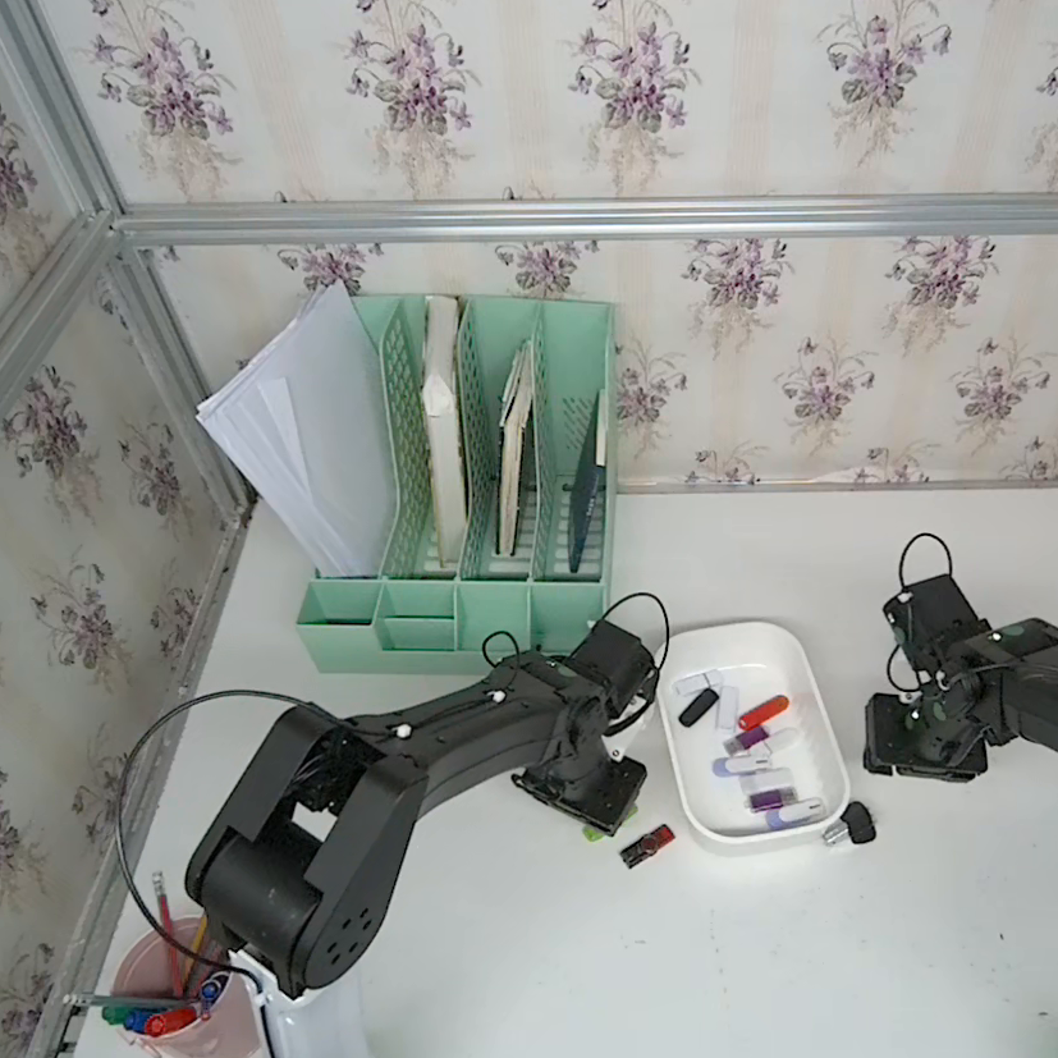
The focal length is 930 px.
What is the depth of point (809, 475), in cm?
127.3
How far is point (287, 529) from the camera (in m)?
0.992
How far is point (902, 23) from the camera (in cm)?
86.3
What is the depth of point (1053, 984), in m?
0.835
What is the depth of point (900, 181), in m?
0.970
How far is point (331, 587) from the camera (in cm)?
103.8
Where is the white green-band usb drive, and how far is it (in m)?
(612, 924), 0.871 m
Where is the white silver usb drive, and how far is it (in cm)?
(472, 853), 91.3 cm
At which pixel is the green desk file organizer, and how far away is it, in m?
(497, 431), 1.004 m
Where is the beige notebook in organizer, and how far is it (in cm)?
(525, 370), 106.7 cm
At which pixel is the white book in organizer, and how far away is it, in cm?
(440, 395), 94.0 cm
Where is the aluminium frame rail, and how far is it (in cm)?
(133, 220), 96.0 cm
